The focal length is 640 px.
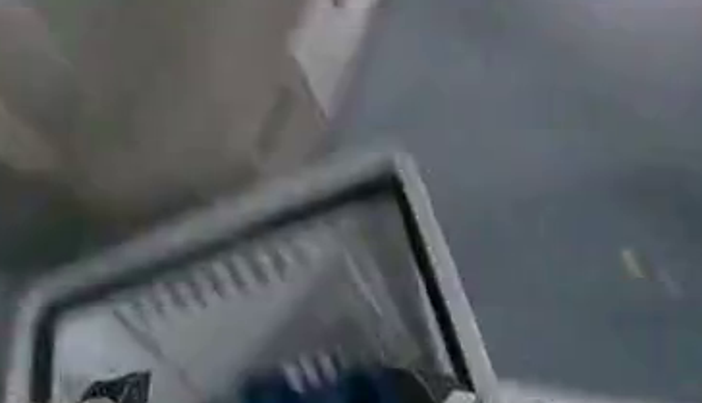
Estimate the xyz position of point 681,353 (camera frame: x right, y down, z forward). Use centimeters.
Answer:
(26.3, 12.4, 55.5)

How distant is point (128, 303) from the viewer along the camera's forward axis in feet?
1.578

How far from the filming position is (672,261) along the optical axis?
0.598 meters

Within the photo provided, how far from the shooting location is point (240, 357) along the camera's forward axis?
53.5cm

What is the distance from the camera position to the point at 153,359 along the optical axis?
1.676 ft

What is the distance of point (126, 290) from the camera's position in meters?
0.476

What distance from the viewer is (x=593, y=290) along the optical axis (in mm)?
606

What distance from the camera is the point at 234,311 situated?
50.5cm

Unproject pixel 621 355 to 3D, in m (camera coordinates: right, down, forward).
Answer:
(0.222, 0.130, 0.567)

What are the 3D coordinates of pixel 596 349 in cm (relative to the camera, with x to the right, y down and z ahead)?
(20.6, 12.8, 57.6)

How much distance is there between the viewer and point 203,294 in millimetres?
489

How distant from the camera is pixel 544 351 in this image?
1.923ft
